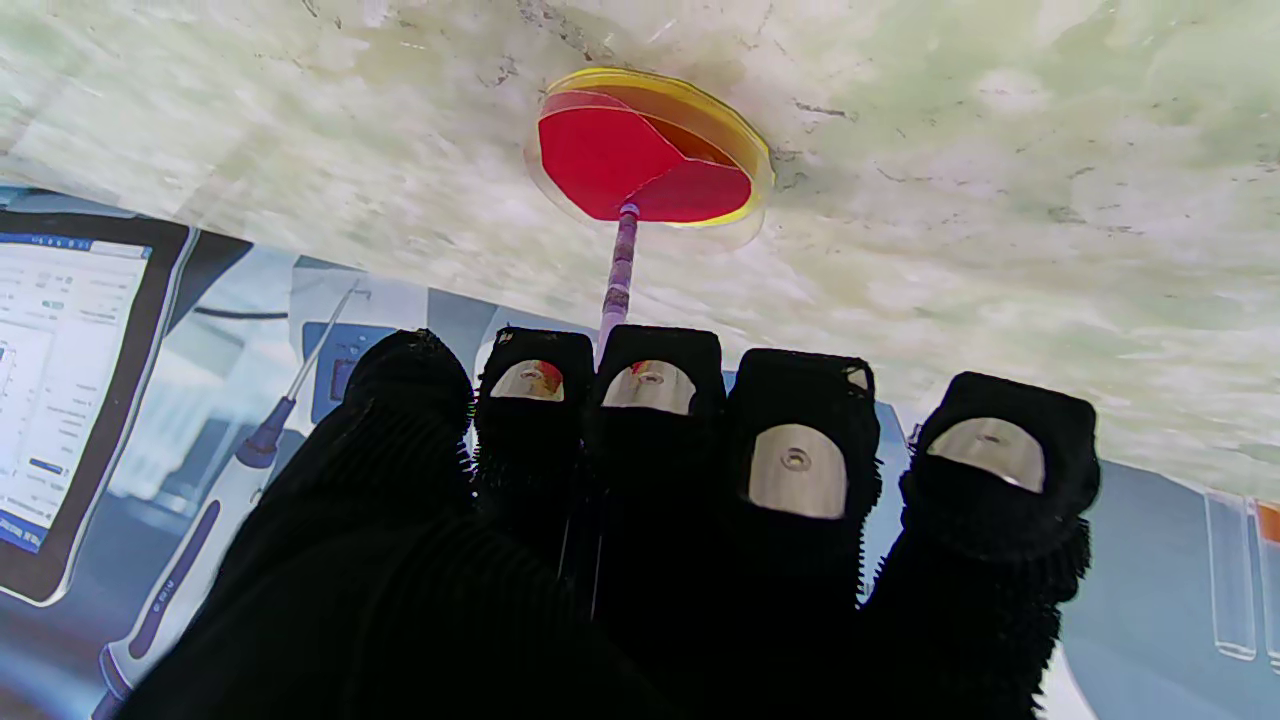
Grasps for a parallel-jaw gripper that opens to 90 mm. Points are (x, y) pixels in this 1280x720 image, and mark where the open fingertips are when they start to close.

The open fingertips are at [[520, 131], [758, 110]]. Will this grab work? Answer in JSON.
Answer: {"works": true}

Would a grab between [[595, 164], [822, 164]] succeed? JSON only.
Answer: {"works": false, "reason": "finger_hits_object"}

